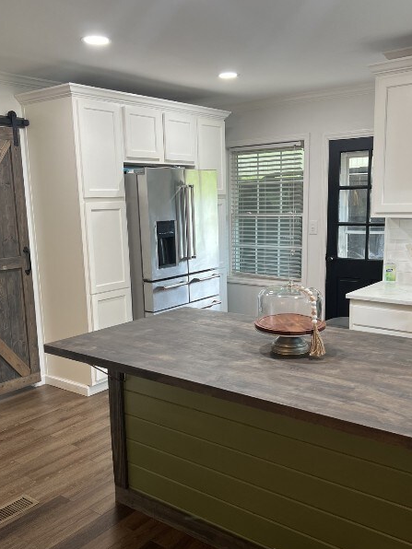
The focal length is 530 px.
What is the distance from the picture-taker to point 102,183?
4073 millimetres

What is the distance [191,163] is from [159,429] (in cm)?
296

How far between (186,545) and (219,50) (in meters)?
2.89

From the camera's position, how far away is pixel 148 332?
257cm

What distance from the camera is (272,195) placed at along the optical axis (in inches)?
216

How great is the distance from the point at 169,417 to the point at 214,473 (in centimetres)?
32

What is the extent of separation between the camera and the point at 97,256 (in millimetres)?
4076

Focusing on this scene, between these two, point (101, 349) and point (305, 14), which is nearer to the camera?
point (101, 349)

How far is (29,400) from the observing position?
4177 mm

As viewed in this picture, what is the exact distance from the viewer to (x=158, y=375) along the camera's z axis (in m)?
1.95

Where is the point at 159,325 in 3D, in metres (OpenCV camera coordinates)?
(-0.23, 0.26, 2.69)

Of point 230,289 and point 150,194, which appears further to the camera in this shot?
point 230,289

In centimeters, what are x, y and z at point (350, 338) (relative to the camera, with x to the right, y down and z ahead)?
(64, 28, 233)

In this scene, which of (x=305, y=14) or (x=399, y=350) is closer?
(x=399, y=350)

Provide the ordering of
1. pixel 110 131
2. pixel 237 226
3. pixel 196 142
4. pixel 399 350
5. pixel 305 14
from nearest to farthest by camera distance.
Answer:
1. pixel 399 350
2. pixel 305 14
3. pixel 110 131
4. pixel 196 142
5. pixel 237 226

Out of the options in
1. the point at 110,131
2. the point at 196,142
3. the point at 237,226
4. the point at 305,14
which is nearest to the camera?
the point at 305,14

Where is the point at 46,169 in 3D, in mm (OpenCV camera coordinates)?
(-1234, -808, 4134)

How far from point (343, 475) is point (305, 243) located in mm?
3530

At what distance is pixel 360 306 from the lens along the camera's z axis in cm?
352

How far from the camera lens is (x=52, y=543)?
2.37m

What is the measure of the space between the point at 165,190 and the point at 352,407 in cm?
301

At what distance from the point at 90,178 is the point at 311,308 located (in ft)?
7.95

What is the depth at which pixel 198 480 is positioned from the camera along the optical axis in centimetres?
233
